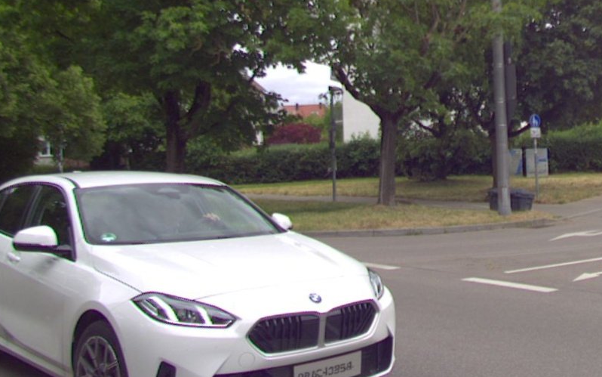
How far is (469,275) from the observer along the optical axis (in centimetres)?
1040

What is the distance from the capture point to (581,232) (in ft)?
51.4

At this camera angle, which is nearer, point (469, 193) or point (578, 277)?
point (578, 277)

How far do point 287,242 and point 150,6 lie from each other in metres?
17.3

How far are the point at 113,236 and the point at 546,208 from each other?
18330mm

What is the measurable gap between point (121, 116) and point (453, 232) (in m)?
34.3

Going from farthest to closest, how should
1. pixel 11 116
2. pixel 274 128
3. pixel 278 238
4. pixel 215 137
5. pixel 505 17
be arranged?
1. pixel 11 116
2. pixel 274 128
3. pixel 215 137
4. pixel 505 17
5. pixel 278 238

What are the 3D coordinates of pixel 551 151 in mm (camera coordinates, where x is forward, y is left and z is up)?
(38609, -13368, 1881)

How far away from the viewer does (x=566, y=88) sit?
77.7 ft

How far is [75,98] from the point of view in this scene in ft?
129

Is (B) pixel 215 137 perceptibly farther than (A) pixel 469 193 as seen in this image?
No

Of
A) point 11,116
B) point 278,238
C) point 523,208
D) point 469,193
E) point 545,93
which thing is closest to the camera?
point 278,238

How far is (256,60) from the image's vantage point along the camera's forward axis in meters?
21.2

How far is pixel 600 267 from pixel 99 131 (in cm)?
3547

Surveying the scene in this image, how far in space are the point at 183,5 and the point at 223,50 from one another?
2.13 metres

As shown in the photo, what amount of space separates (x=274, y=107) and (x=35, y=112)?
740 inches

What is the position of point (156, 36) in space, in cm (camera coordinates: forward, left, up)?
(1931, 344, 363)

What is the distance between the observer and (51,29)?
24560 mm

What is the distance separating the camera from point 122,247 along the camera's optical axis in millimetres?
6528

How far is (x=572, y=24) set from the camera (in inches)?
942

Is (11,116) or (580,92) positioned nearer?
(580,92)

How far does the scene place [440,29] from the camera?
832 inches

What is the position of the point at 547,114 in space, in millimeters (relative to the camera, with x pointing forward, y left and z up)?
(25873, -8806, 2565)
